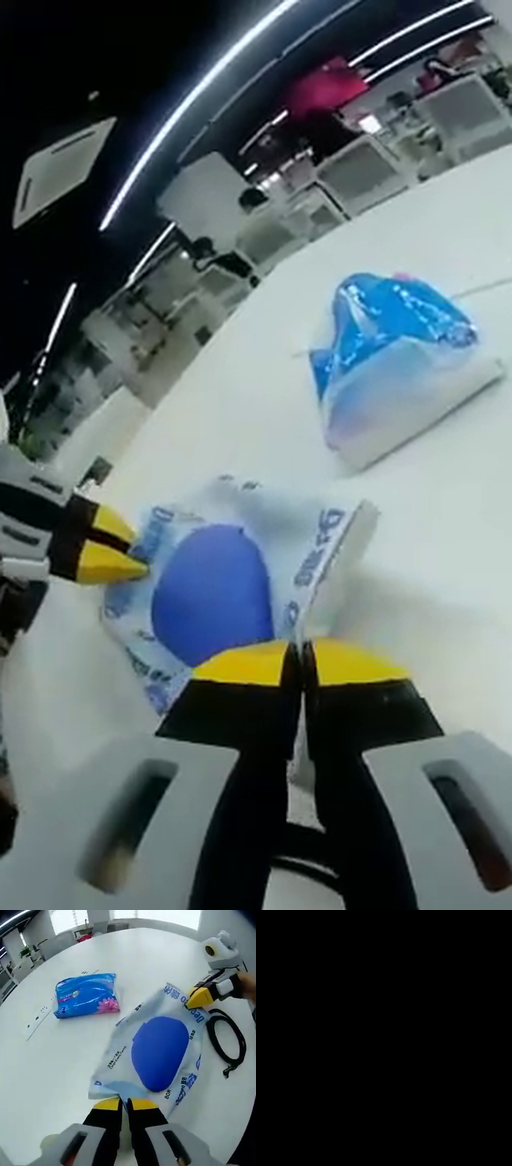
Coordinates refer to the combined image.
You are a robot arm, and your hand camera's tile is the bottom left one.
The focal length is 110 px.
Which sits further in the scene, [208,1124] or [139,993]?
[139,993]

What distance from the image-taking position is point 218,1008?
0.22 m

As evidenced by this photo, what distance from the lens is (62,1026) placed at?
0.20 m

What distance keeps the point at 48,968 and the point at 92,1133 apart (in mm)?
682

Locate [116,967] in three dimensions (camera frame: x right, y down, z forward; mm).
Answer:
(-37, -226, 304)

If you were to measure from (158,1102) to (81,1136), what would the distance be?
111mm

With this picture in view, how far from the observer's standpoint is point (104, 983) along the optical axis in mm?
177

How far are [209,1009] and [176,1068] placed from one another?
0.604ft

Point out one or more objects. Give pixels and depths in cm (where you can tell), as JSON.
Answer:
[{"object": "white table", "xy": [39, 1064], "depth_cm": 16.5}, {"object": "blue packet", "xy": [86, 995], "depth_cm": 18.7}, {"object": "blue disc", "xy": [158, 1051], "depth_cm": 14.0}, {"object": "black cable", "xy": [225, 1043]}]

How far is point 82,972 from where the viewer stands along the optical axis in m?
0.30

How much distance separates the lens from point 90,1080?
15.2 cm

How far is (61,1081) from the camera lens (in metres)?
0.15

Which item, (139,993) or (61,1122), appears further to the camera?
(139,993)

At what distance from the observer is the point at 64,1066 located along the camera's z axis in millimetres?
164

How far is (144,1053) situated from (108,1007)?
10.5 centimetres

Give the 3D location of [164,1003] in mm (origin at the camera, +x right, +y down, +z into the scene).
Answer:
(57, -55, 166)

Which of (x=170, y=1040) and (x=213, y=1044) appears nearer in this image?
(x=170, y=1040)

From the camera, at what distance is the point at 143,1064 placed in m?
0.14
